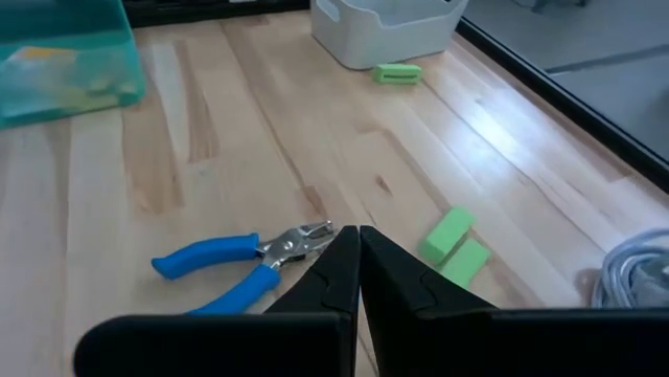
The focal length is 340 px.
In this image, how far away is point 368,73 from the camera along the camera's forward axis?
1.452ft

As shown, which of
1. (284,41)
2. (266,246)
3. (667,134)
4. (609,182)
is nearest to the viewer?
(266,246)

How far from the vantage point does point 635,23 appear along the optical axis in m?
2.773

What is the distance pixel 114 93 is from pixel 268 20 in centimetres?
26.3

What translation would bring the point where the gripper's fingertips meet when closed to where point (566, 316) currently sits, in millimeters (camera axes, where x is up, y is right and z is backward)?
(5, 14, 74)

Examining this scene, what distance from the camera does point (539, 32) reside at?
2.530 metres

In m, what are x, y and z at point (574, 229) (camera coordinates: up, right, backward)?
(-0.041, 0.220, -0.307)

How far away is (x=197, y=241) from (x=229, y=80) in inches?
8.73

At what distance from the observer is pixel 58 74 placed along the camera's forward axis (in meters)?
0.312

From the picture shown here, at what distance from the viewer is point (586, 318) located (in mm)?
34

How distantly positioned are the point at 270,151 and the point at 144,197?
0.387ft

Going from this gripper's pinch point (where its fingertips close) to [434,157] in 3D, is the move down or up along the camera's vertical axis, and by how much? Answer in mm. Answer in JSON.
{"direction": "up", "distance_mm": 47}

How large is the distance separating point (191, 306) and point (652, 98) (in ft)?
9.219

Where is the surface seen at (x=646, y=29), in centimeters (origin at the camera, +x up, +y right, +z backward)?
(124.4, 252.3, -270.9)

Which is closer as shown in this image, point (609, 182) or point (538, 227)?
point (538, 227)

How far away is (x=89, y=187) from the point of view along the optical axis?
0.948 ft

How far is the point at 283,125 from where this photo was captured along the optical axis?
1.193 feet

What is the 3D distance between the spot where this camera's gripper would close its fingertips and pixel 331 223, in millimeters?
178

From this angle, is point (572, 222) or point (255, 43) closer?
point (572, 222)

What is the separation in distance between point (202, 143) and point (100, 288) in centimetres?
15.4

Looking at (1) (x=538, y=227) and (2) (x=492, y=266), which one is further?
(1) (x=538, y=227)

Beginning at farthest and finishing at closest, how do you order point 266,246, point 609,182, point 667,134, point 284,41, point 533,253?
point 667,134
point 284,41
point 609,182
point 533,253
point 266,246

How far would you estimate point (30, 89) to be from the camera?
12.18 inches

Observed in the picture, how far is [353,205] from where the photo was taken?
0.996 ft

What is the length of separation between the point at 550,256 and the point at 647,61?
10.042 feet

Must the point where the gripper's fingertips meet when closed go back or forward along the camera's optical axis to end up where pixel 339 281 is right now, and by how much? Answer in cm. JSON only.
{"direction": "back", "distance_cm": 4.0}

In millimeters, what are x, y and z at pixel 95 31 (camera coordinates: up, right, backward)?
(201, -311, -442)
